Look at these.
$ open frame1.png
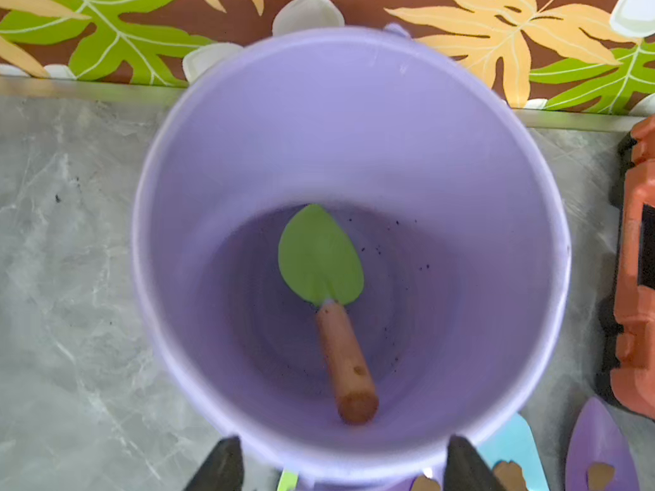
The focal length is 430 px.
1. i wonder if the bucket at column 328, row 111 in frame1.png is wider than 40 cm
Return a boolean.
false
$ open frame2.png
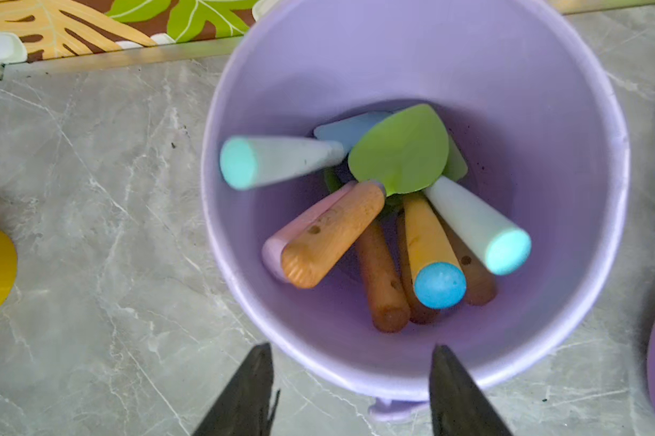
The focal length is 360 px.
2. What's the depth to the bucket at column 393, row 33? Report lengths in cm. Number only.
23.2
